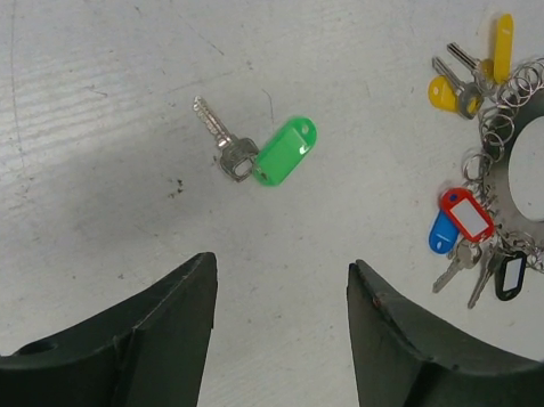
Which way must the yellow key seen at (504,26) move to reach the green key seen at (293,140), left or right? left
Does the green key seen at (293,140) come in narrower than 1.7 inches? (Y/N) Y.
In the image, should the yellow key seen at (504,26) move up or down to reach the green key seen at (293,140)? down
